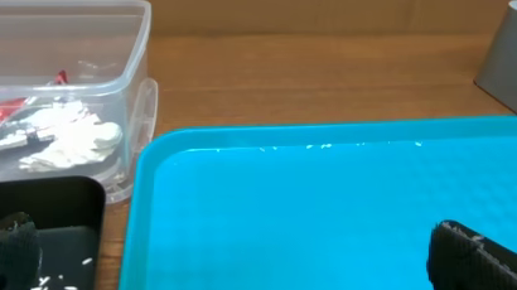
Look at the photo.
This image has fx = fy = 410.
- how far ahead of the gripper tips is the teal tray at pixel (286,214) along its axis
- 17.1 cm
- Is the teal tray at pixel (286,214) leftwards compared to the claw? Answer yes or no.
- no
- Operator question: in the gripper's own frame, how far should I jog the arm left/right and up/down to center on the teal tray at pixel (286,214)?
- right by 4.0 cm; down by 15.2 cm
